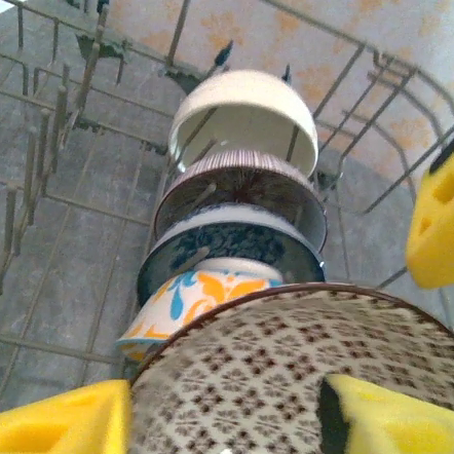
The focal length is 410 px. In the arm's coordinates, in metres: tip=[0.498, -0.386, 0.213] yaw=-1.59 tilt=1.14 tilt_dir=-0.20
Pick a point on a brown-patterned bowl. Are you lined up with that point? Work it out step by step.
Brown-patterned bowl: pixel (225, 400)
Where the gripper would land, going straight down: (161, 449)
Offset right in the picture ≈ 0.021 m
Offset up in the picture ≈ 0.017 m
Picture right, in the arm's axes = (cos(yaw), sin(yaw)) = (cos(-1.59), sin(-1.59)) = (-0.019, -1.000)
Picture up, in the arm's axes = (-sin(yaw), cos(yaw)) = (1.000, -0.019)
Move = offset right · picture right + offset up · picture up = 0.021 · (-0.019, -1.000) + 0.017 · (1.000, -0.019) = (0.017, -0.021) m
Target = tip + move = (0.498, -0.386) + (0.017, -0.021) = (0.515, -0.407) m
Length of the move = √(0.017² + (-0.021)²) = 0.027 m
Lined up (within 0.02 m)? 0.027 ≥ 0.02, so no
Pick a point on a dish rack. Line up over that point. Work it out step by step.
Dish rack: pixel (37, 97)
Where the gripper would land, going straight down: (161, 449)
Offset right in the picture ≈ -0.126 m
Offset up in the picture ≈ 0.323 m
Picture right, in the arm's axes = (cos(yaw), sin(yaw)) = (cos(-1.59), sin(-1.59)) = (-0.019, -1.000)
Picture up, in the arm's axes = (-sin(yaw), cos(yaw)) = (1.000, -0.019)
Move = offset right · picture right + offset up · picture up = -0.126 · (-0.019, -1.000) + 0.323 · (1.000, -0.019) = (0.325, 0.120) m
Target = tip + move = (0.498, -0.386) + (0.325, 0.120) = (0.823, -0.266) m
Length of the move = √(0.325² + 0.120²) = 0.346 m
Lined up to begin with (within 0.02 m)? 0.346 ≥ 0.02, so no
